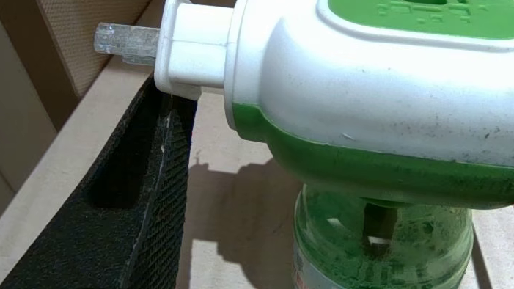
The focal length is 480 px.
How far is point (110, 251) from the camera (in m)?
0.06
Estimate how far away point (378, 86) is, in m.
0.06
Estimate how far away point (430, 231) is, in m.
0.09
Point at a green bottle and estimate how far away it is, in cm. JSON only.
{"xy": [381, 262], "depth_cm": 9.3}
